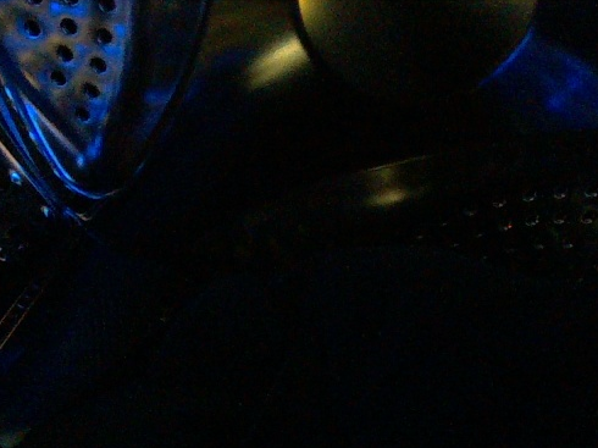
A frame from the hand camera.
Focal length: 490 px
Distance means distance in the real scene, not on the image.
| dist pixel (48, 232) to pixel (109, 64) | 4.3 inches |
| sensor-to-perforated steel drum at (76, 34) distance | 9.9 inches |
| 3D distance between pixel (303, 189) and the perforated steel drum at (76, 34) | 5.8 inches |
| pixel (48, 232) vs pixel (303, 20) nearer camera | pixel (303, 20) |
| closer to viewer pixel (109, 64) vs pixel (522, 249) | pixel (109, 64) |
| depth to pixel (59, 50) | 10.1 inches |
